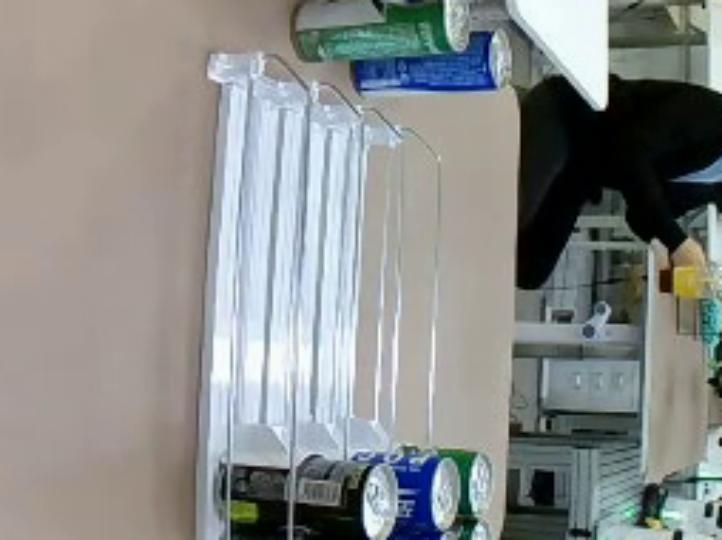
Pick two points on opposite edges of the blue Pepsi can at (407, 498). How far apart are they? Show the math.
Actual size ≈ 5.6 cm
Opposite edges: (407, 450), (407, 530)
Size in pixels = 530 - 450 = 80 px
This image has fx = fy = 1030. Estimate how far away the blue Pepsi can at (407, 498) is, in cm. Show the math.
Distance = focal length × actual size / size in pixels = 1030 × 5.6 / 80 = 72.1 cm
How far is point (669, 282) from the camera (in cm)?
256.8
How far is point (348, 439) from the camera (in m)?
0.82
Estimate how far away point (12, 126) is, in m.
0.50
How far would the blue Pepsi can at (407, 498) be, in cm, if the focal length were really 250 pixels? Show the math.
Distance = focal length × actual size / size in pixels = 250 × 5.6 / 80 = 17.5 cm
